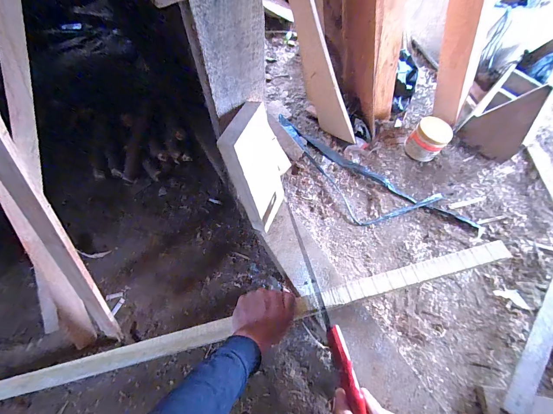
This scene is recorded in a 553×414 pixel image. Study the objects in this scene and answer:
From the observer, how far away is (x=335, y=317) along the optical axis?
0.505m

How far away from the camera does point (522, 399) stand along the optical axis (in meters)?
0.520

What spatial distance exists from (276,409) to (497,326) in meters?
0.531

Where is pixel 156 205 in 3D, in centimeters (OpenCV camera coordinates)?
(-29.2, -0.5, 69.6)

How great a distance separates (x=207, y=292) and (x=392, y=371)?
1.236ft

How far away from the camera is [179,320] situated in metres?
0.582

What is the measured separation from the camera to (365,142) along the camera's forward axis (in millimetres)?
874

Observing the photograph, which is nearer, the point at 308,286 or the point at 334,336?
the point at 334,336

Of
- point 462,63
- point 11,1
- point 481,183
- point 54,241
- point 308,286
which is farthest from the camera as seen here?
point 481,183

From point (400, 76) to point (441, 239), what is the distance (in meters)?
0.515

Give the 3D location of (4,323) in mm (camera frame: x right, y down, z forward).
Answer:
(-545, 234, 574)

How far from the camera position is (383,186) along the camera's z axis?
2.689 feet

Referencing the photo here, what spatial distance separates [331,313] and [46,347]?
0.550 m

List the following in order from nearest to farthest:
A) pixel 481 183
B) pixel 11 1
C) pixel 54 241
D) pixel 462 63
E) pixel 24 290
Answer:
pixel 11 1, pixel 54 241, pixel 24 290, pixel 462 63, pixel 481 183

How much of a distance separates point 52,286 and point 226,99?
0.393 metres

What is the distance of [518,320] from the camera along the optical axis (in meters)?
0.668

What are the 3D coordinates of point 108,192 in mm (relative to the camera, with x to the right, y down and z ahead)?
(-409, -36, 698)

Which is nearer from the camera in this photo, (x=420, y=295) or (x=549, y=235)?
(x=420, y=295)

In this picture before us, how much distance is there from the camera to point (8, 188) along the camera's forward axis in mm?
319

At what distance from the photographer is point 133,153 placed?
2.402 feet

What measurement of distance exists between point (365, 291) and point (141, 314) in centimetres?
44.7

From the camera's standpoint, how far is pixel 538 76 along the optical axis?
954 millimetres
